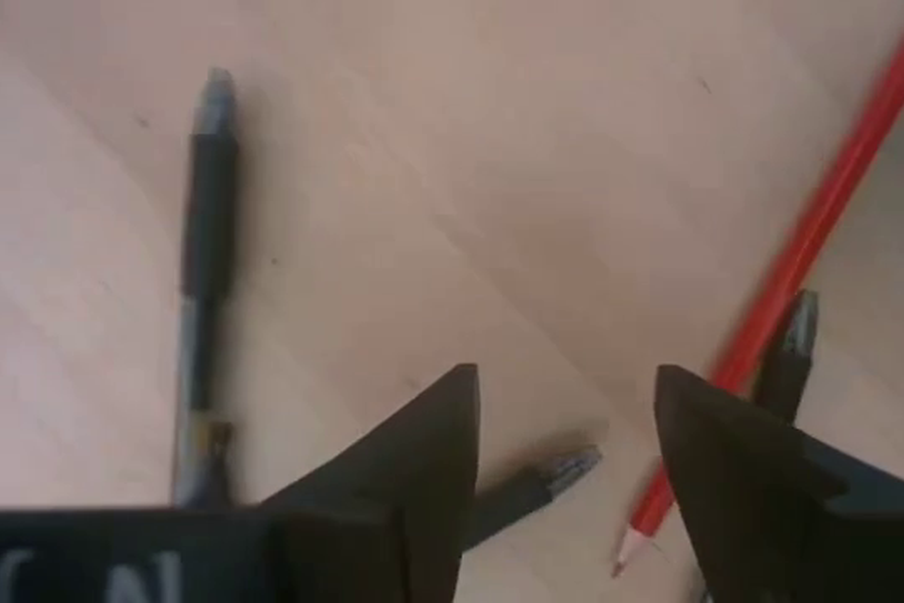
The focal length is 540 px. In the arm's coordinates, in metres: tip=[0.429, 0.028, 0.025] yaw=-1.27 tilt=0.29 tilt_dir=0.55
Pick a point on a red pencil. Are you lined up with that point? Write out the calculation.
Red pencil: at (814, 237)
Where the gripper would land: (575, 355)
Gap right in the image ≈ 0.061 m
Gap up in the image ≈ 0.031 m
Image right, in the arm's axes = (cos(yaw), sin(yaw)) = (cos(-1.27), sin(-1.27)) = (0.296, -0.955)
Image up, in the arm's axes = (-sin(yaw), cos(yaw)) = (0.955, 0.296)
Move = gap right × image right + gap up × image up = 0.061 × (0.296, -0.955) + 0.031 × (0.955, 0.296) = (0.048, -0.049) m
Goal = tip + move = (0.429, 0.028) + (0.048, -0.049) = (0.477, -0.021) m
Length of the move = √(0.048² + (-0.049)²) = 0.069 m
Lined up (within 0.02 m)? 0.069 ≥ 0.02, so no
